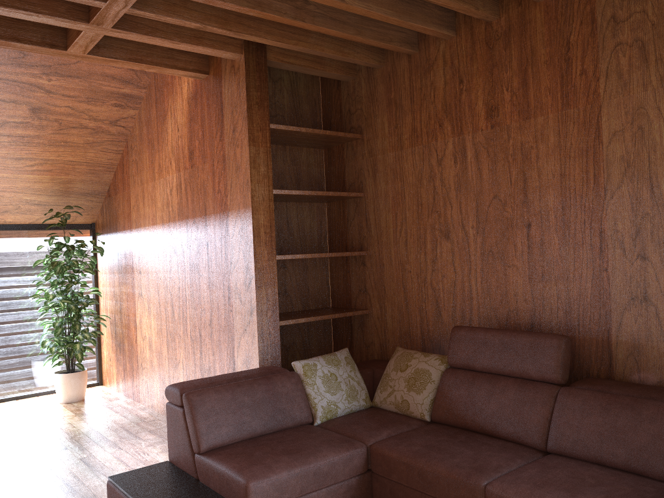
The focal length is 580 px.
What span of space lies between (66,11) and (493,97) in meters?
2.09

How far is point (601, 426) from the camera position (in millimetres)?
2180

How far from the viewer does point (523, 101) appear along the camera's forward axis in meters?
2.80

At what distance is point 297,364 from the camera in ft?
9.94

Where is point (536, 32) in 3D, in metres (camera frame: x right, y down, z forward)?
(0.97, -1.02, 2.73)

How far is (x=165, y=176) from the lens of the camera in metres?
4.19

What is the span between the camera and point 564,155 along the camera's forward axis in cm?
263

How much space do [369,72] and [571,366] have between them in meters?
2.14

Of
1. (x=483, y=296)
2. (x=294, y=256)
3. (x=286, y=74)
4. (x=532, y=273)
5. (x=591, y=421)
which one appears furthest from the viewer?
(x=286, y=74)

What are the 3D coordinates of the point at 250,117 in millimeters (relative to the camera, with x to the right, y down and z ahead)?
(-453, -736, 3242)

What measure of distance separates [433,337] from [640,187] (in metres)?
1.39

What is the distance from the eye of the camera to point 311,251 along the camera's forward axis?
157 inches

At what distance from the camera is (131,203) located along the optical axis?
4771mm

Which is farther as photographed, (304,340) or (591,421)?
(304,340)

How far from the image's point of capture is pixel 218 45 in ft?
10.4

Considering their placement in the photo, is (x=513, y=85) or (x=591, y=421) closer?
(x=591, y=421)

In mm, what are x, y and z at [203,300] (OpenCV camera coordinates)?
(-833, 333, 3753)

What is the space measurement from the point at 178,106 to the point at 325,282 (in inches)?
62.1

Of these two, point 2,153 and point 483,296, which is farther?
point 2,153

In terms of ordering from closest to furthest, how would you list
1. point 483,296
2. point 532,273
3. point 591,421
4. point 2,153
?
point 591,421, point 532,273, point 483,296, point 2,153

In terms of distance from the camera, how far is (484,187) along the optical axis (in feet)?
9.81

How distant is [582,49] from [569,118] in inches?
11.7

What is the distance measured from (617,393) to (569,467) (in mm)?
373
